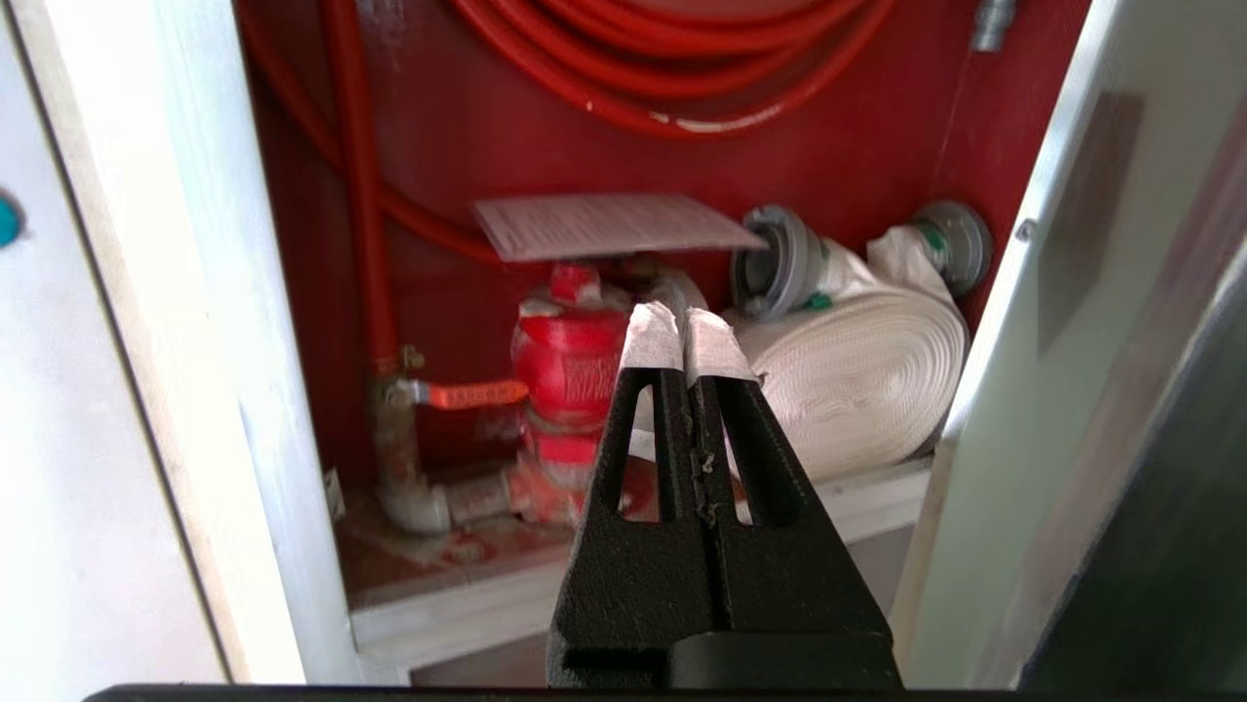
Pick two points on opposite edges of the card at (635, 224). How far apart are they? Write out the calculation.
Physical size ≈ 20.1 cm
Edges: (483, 231), (732, 220)
Size in the image = sqrt((732 - 483)^2 + (231 - 220)^2) = 249 px
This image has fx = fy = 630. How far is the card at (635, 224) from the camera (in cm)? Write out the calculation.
Depth = focal length * physical size / size in the image = 630 * 20.1 / 249 = 50.9 cm
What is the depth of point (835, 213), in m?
0.696
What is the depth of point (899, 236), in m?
0.676
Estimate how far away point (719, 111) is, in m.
0.529
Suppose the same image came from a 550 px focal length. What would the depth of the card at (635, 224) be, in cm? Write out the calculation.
Depth = focal length * physical size / size in the image = 550 * 20.1 / 249 = 44.4 cm
